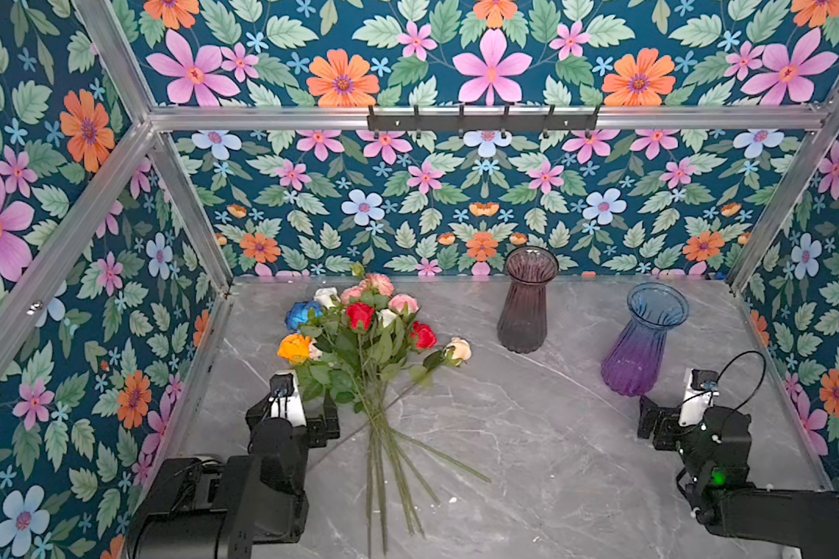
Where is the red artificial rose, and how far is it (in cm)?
(357, 313), 104.4 cm
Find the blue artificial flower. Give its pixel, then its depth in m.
(297, 317), 1.037 m
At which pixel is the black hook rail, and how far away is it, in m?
(552, 121), 0.919 m
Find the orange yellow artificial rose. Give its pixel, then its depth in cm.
(295, 348), 104.9 cm
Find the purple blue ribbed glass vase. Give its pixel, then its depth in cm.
(632, 365), 96.7 cm
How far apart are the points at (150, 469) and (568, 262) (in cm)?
94.6
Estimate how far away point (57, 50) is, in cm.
76.0
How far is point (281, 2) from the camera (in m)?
0.811
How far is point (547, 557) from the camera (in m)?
0.851
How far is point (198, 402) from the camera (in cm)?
104.6
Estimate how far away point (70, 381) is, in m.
0.801
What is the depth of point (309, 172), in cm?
104.7
